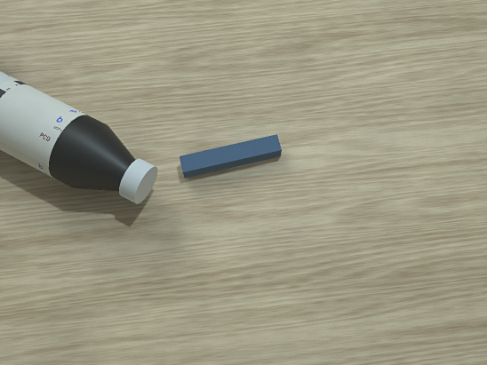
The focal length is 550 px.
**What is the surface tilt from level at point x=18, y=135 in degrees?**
35 deg

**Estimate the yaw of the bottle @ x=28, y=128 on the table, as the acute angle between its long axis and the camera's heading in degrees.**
61 deg

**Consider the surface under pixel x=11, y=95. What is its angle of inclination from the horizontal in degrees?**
18 deg

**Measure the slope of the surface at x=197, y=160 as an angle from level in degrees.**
0 deg

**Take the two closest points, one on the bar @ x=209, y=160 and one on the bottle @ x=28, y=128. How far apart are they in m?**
0.019 metres

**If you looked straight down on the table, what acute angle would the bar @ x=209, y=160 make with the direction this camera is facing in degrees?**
78 deg

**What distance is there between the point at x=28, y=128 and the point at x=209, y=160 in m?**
0.130 metres

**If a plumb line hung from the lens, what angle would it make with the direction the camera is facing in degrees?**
19 deg

